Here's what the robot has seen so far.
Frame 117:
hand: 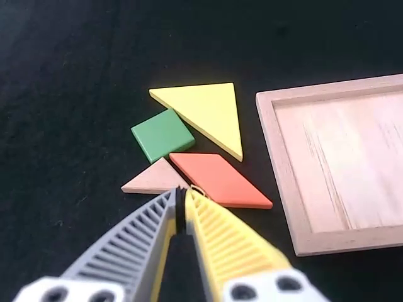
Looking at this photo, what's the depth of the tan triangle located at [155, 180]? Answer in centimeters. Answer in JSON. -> {"value_cm": 18.4}
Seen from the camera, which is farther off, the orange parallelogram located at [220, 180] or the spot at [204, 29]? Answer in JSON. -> {"value": "spot at [204, 29]"}
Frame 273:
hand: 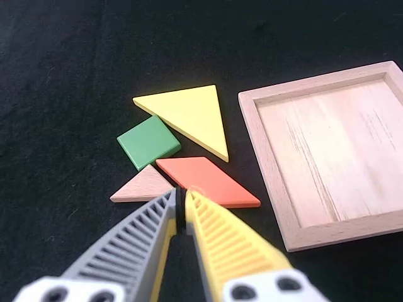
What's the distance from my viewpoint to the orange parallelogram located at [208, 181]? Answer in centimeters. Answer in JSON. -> {"value_cm": 18.3}
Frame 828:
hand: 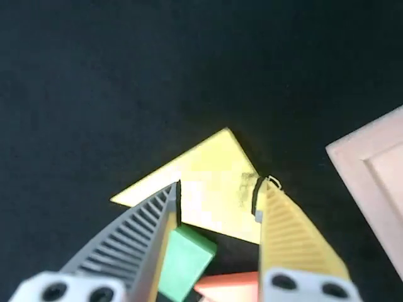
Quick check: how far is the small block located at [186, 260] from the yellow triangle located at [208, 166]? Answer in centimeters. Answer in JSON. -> {"value_cm": 4.6}
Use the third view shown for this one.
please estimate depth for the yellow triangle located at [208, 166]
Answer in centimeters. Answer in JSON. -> {"value_cm": 12.7}
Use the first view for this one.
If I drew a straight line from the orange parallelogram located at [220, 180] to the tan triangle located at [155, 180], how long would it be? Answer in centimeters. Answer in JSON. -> {"value_cm": 4.2}
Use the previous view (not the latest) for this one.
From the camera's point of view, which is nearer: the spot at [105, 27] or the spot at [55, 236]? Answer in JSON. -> {"value": "spot at [55, 236]"}
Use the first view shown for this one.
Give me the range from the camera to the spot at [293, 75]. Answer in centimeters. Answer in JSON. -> {"value_cm": 22.9}
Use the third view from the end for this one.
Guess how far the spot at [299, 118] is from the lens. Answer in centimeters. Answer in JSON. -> {"value_cm": 20.4}
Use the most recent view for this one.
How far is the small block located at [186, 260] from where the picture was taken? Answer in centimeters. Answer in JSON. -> {"value_cm": 13.4}
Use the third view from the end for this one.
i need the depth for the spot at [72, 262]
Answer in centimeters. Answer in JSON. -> {"value_cm": 16.5}
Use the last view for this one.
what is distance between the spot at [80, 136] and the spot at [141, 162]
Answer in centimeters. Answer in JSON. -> {"value_cm": 3.5}
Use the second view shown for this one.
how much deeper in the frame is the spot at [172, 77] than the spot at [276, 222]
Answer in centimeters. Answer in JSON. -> {"value_cm": 7.6}
